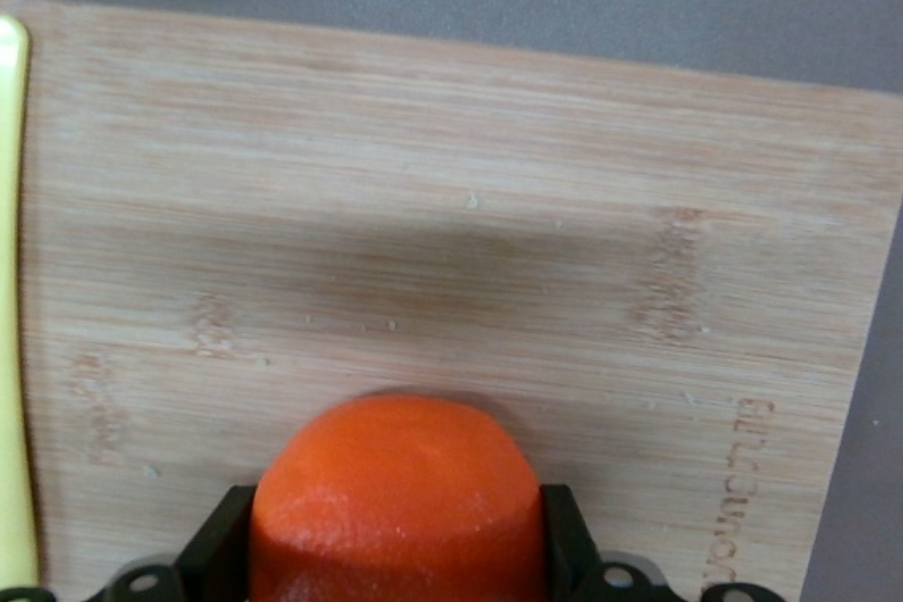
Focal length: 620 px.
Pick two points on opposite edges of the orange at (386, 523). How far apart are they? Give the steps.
Actual size ≈ 6.3 cm
Endpoints: (251, 523), (541, 523)
Size in the image = 541 - 251 = 290 px
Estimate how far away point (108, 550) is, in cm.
18.3
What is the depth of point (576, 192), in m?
0.158
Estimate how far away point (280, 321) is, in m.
0.167
